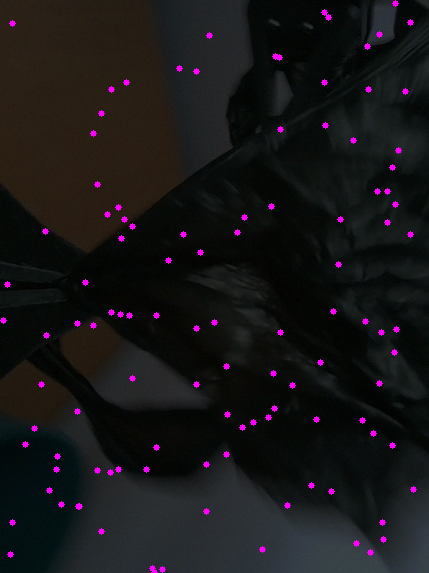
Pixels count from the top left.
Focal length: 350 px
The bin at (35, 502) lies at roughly 0.403 metres from the camera.
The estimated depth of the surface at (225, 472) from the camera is 0.572 metres.
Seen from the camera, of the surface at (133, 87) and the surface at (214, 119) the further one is the surface at (214, 119).
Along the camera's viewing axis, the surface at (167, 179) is 0.790 metres out.
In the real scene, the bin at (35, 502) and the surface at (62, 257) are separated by 0.462 metres, point to point.
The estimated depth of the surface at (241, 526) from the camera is 0.503 metres.
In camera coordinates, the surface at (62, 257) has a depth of 0.065 metres.
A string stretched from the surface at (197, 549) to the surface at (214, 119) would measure 0.856 metres.
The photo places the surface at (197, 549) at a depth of 0.489 metres.
